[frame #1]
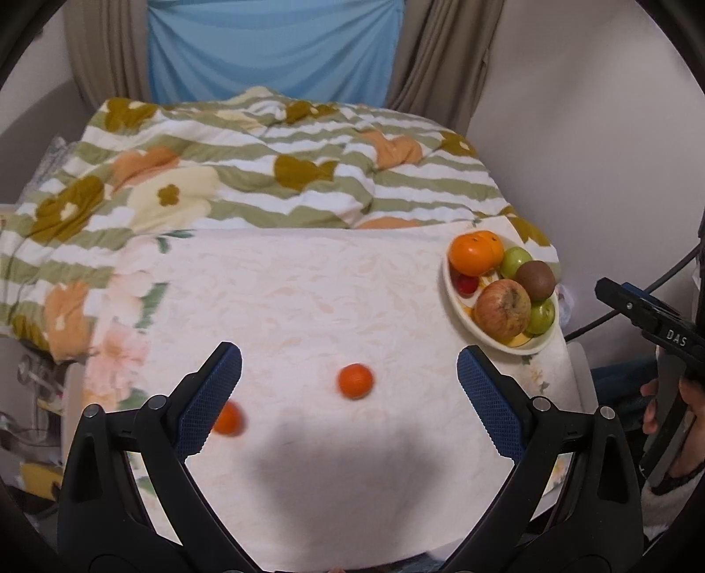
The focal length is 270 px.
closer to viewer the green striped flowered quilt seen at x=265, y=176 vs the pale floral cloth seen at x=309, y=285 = the pale floral cloth
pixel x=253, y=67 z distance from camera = 1.04 metres
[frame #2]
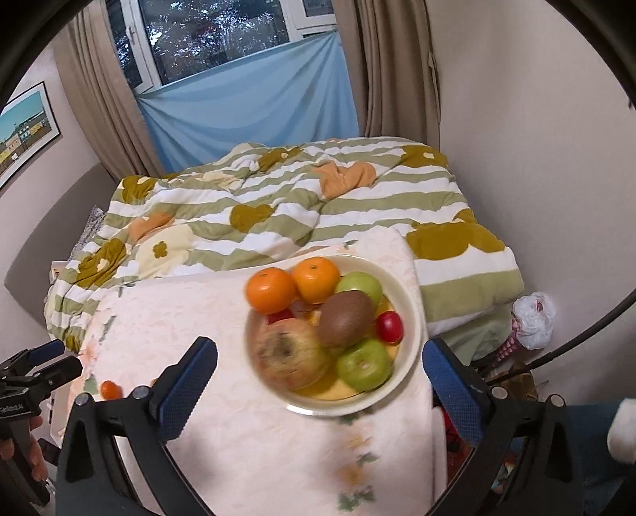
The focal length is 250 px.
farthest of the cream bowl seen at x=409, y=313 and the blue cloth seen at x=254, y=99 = the blue cloth
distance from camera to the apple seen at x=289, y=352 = 0.21 metres
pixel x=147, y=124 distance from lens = 1.12 metres
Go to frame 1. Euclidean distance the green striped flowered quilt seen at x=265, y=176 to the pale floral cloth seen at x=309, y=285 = 0.47 metres
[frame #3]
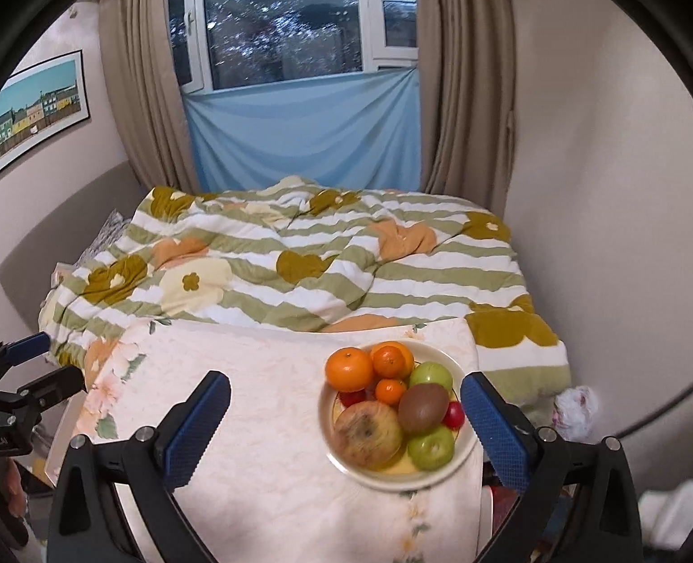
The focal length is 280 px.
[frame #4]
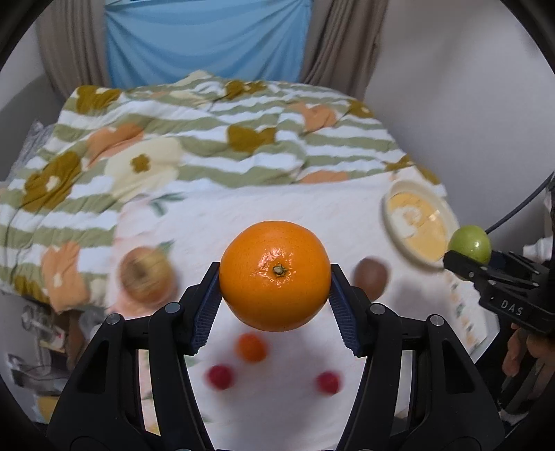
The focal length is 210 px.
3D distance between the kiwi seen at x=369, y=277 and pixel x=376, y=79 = 1.34 metres
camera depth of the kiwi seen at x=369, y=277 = 0.25 metres
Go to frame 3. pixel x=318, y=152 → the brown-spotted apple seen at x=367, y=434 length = 1.45 metres
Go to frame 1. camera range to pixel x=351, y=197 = 0.61 metres
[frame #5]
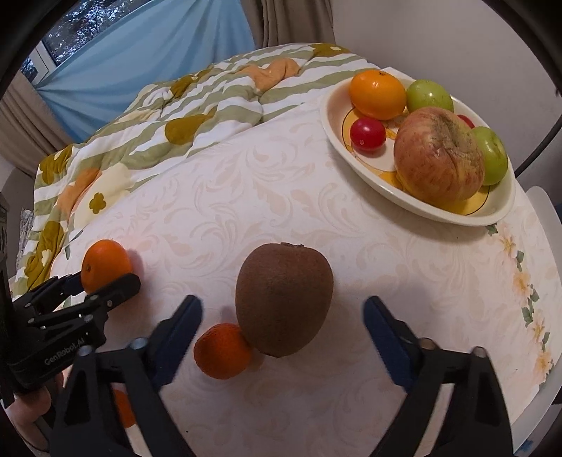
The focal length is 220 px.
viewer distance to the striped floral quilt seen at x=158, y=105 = 0.67 metres
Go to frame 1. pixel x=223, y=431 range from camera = 0.19 metres
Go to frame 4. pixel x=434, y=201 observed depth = 0.38 metres
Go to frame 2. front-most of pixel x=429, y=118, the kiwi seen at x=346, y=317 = the kiwi seen at x=346, y=317
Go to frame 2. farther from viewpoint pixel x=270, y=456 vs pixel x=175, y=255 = pixel x=175, y=255
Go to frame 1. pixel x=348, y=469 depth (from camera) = 0.20 metres
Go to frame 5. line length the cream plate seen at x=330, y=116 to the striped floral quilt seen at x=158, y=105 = 0.89 metres
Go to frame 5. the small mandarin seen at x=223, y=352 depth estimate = 0.10 metres
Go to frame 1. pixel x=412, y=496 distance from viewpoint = 0.19 metres
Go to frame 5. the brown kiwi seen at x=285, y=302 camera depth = 0.10 metres
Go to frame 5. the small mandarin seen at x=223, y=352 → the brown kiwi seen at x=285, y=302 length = 0.04 metres
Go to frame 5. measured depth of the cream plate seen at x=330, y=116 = 0.16 metres
